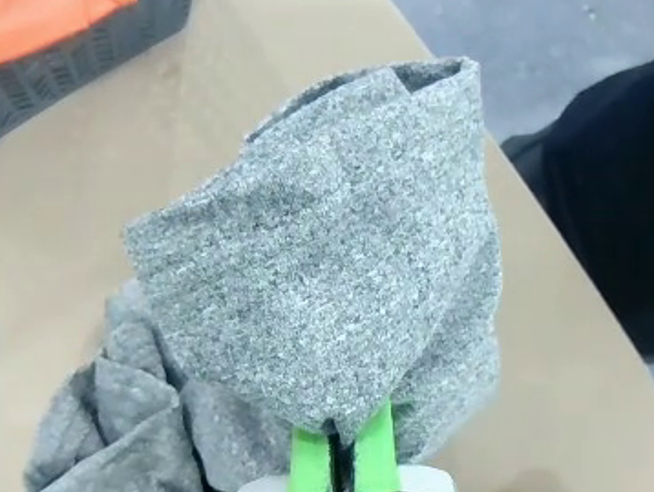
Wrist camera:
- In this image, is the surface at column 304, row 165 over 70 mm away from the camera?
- Yes
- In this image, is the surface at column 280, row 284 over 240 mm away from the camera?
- No
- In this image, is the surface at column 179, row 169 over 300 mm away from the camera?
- Yes
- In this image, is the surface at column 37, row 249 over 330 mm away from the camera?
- Yes
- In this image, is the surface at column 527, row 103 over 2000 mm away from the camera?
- No
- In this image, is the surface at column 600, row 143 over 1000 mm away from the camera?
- No
